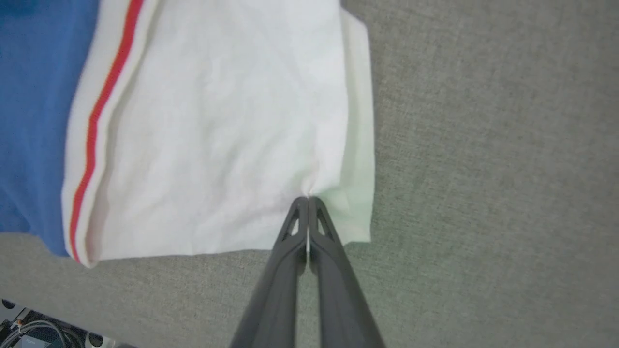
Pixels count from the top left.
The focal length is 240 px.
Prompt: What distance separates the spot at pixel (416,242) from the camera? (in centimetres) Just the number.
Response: 11.0

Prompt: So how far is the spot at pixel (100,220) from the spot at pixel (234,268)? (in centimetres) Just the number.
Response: 6.6

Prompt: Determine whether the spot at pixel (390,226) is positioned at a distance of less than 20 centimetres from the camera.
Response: Yes

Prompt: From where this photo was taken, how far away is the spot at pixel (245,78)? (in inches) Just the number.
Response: 3.8

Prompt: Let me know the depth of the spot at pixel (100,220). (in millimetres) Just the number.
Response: 107

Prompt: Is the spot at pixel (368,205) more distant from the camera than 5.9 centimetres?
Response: Yes

